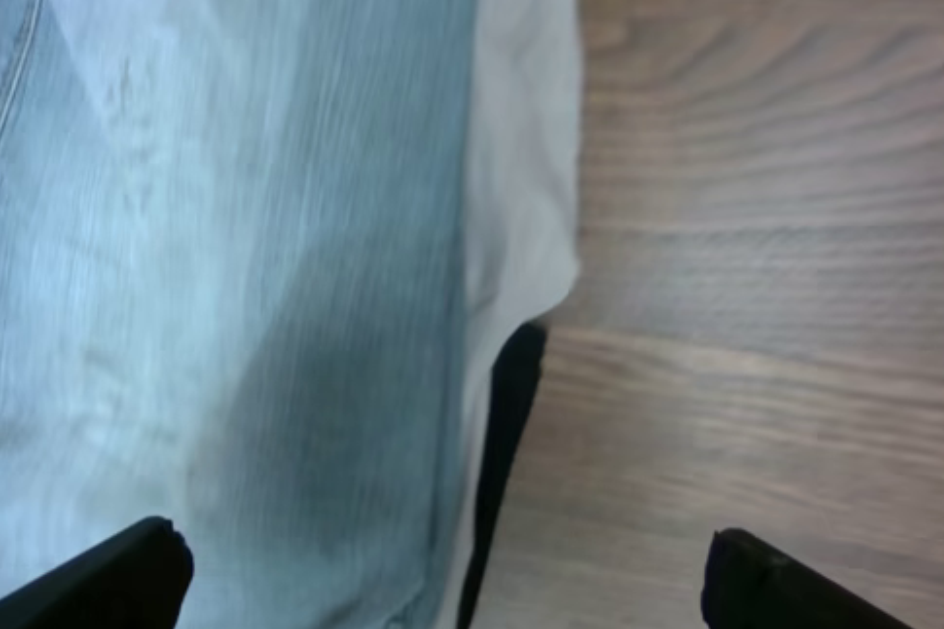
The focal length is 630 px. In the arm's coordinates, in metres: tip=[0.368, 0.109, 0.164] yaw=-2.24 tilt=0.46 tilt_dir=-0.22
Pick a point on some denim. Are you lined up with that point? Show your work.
Denim: at (178, 291)
Spot straight below the gripper: (528, 396)
Error right in the picture ≈ -0.116 m
Error up in the picture ≈ 0.041 m
Picture right, in the arm's axes = (cos(yaw), sin(yaw)) = (cos(-2.24), sin(-2.24)) = (-0.620, -0.784)
Picture up, in the arm's axes = (-sin(yaw), cos(yaw)) = (0.784, -0.620)
Move = error right × picture right + error up × picture up = -0.116 × (-0.620, -0.784) + 0.041 × (0.784, -0.620) = (0.104, 0.066) m
New position = tip + move = (0.368, 0.109) + (0.104, 0.066) = (0.472, 0.175) m
Length of the move = √(0.104² + 0.066²) = 0.123 m
Lined up (within 0.02 m)? 0.123 ≥ 0.02, so no
